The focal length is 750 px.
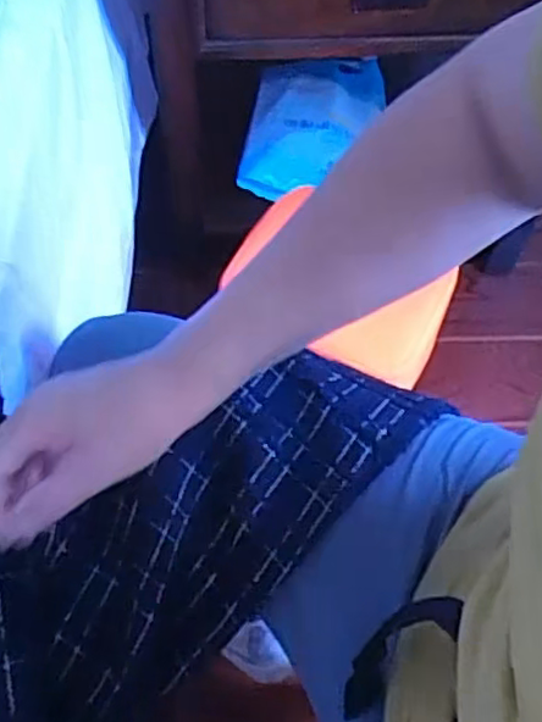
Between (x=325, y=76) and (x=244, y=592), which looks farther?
(x=325, y=76)

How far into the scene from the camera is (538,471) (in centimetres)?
25.1

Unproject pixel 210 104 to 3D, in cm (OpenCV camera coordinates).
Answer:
(-8.2, -35.1, 100.6)

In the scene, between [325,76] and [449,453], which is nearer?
[449,453]

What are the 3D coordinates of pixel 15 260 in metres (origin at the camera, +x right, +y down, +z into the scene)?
(-0.197, -0.078, 0.566)

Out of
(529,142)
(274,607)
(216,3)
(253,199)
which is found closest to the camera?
(529,142)

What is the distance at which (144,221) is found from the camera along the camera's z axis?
3.823ft

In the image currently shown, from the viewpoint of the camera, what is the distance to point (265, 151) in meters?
1.144

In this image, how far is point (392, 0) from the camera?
854mm

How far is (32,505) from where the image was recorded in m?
0.384

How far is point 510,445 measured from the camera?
1.669ft

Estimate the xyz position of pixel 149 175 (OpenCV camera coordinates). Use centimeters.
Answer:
(-18.3, -28.1, 111.1)

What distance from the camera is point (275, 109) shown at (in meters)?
1.226

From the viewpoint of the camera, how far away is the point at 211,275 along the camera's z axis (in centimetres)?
126.0

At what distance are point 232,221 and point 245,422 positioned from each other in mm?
755

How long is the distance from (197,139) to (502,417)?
1.962 ft

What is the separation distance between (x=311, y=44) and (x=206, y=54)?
5.17 inches

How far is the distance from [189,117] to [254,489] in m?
0.694

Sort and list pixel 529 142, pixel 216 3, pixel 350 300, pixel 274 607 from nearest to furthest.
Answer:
pixel 529 142 < pixel 350 300 < pixel 274 607 < pixel 216 3

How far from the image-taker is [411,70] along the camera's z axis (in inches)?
43.71

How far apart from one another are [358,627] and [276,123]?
915 millimetres

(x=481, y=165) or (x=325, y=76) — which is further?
(x=325, y=76)

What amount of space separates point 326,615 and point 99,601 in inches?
5.39
